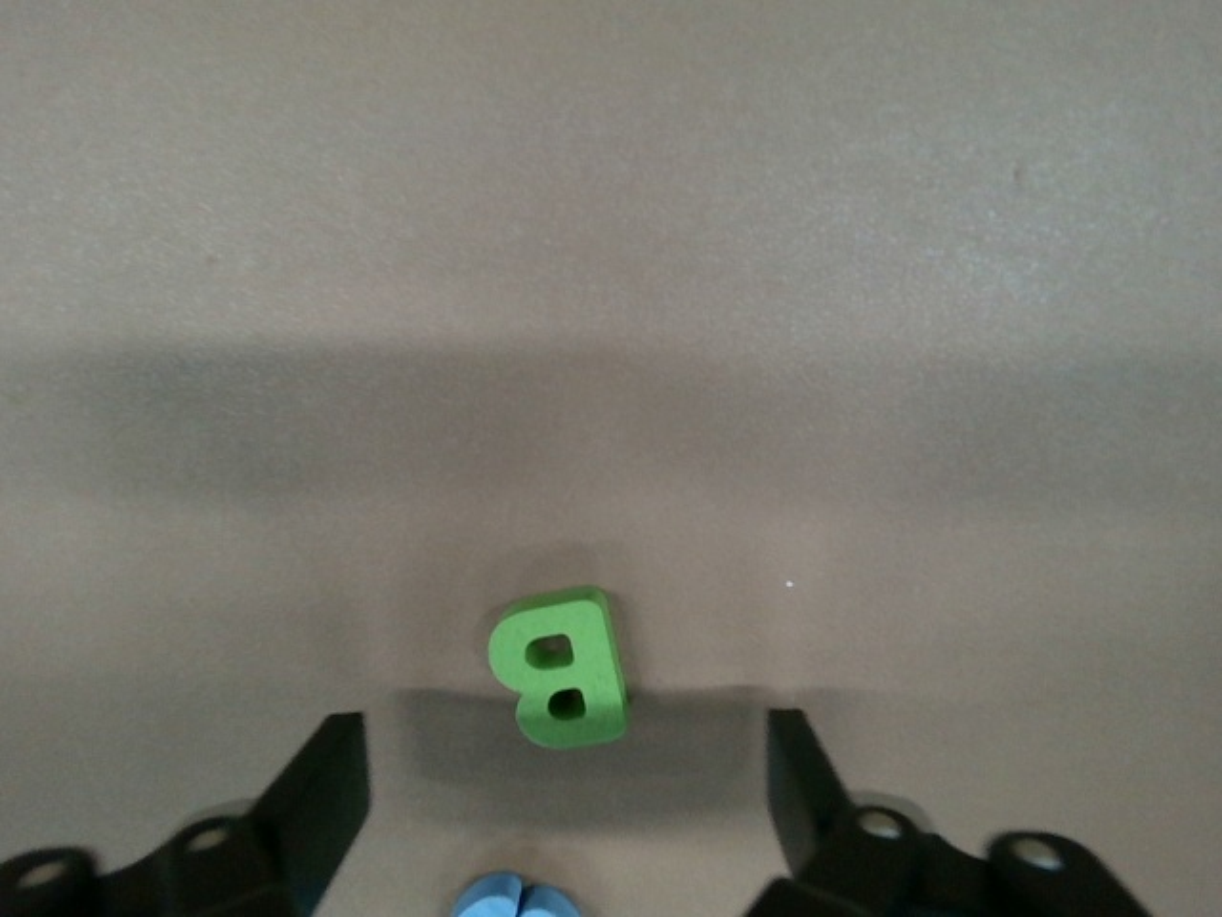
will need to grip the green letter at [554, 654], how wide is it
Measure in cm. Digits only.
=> 2.4
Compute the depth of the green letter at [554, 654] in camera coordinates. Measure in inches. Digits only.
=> 6.1
